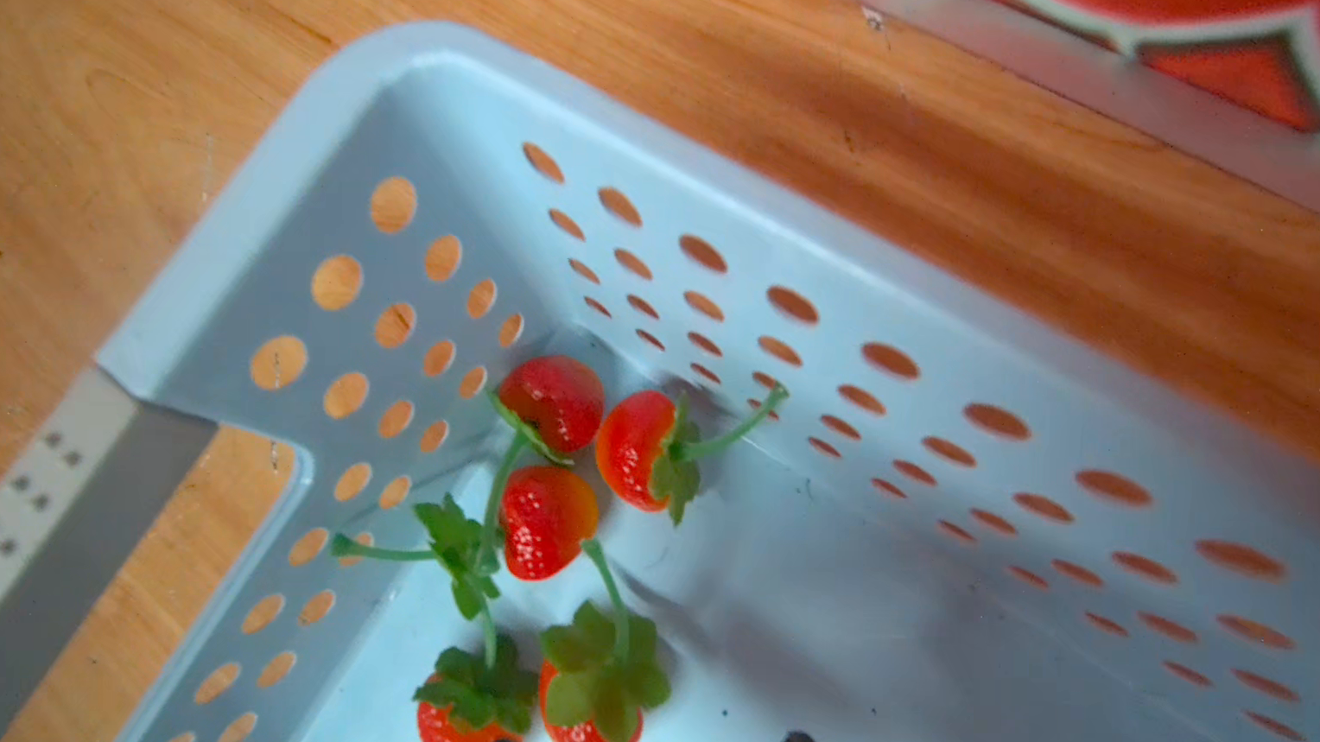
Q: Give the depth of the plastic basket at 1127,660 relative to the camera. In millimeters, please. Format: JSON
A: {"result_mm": 118}
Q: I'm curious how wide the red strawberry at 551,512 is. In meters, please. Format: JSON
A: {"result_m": 0.023}
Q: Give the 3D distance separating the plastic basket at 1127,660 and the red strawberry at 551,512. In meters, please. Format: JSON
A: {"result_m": 0.124}
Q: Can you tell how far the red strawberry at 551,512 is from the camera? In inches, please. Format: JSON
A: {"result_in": 5.3}
